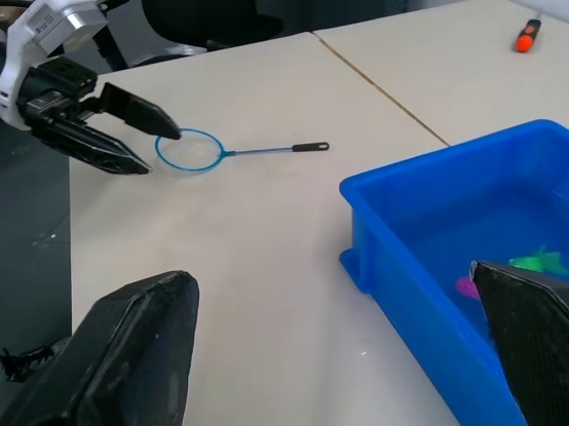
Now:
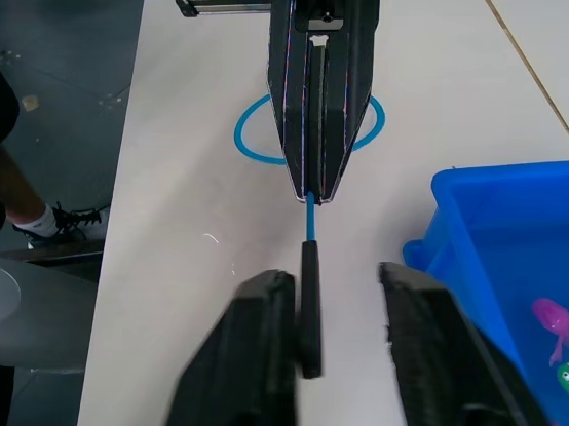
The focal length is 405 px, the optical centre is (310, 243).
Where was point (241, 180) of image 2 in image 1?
[186, 242]
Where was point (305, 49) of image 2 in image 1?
moved
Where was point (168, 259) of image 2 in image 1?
hidden
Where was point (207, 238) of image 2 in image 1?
hidden
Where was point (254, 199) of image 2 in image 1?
[200, 255]
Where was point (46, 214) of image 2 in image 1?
out of view
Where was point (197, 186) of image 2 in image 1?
[147, 258]
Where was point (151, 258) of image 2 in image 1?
hidden
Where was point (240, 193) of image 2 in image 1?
[187, 253]
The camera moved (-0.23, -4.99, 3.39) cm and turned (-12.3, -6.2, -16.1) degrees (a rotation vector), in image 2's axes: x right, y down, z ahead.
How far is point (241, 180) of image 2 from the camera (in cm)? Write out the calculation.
Same point in image 1: (186, 242)
Lens distortion: small
With the camera's turn undone = (186, 242) rotated by (12.3, 6.2, 16.1) degrees = (246, 127)
Parallax in y = 127 − 180 = -53 px
Pixels from centre = 127 − 243 = -116 px
Depth = (focal length × move down − pixels from centre × move ahead) / parallax = (405 × (-4.99) − (-116) × 3.39) / (-53) = (-2020.95 − (-393.24)) / (-53) = -1627.71 / (-53) = 30.7 cm
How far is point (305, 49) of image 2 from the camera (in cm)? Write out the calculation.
Same point in image 1: it moved, so can't triangulate
Depth ≈ 12.2 cm
